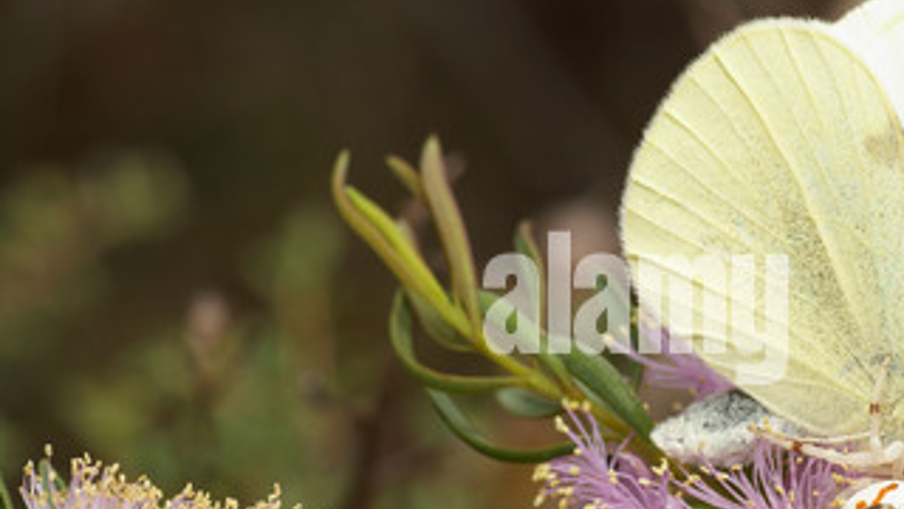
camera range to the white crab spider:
12.9 cm
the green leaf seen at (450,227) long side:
1.1 cm
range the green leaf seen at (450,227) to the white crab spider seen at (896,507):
3.0 cm
